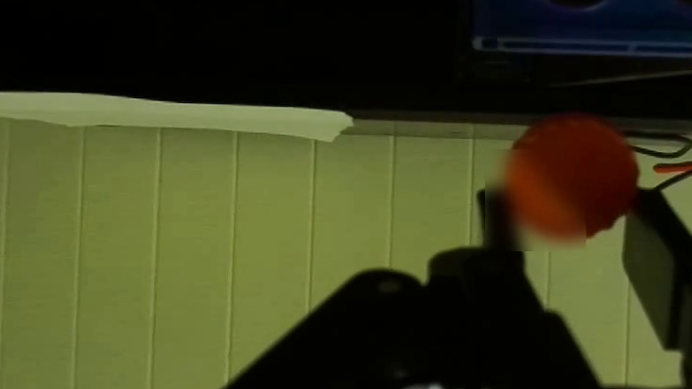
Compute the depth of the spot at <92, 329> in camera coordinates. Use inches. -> Looks like 32.6 in.
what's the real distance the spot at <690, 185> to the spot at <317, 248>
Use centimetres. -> Straight line: 39.2 cm.
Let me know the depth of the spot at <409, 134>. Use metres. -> 0.709 m or so.
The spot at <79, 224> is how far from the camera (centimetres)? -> About 82.7 cm.
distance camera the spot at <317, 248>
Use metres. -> Approximately 0.757 m.
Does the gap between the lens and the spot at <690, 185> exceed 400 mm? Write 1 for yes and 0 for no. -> 1
